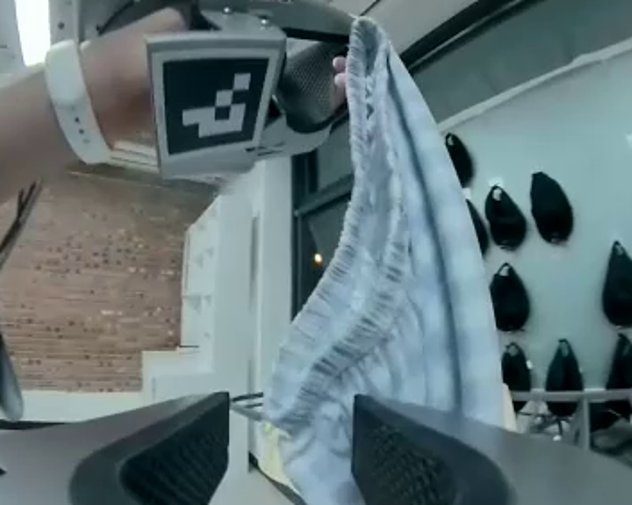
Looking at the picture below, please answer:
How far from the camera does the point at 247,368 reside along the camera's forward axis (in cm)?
167.0

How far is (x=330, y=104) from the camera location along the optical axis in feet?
0.523

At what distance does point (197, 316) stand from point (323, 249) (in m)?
1.379

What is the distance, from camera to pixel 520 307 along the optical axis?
2.900 feet

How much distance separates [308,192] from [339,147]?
0.434 metres

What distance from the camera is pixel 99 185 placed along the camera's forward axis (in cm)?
215.7

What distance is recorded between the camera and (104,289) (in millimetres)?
2055

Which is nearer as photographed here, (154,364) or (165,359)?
(154,364)

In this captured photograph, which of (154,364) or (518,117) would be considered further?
(154,364)

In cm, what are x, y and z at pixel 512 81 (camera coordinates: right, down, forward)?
(96.5, -82.3, 105.9)

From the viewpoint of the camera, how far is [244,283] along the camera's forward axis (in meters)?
1.770

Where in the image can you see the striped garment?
[384,283]

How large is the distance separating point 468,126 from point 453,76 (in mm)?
407

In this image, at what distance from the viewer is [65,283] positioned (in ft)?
6.008

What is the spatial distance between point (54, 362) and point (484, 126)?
3.469 metres

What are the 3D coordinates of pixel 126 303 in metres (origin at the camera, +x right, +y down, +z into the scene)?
(-1.780, 0.475, 2.162)

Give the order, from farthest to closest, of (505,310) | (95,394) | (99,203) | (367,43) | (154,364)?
(99,203)
(95,394)
(154,364)
(505,310)
(367,43)

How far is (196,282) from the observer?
2020 millimetres
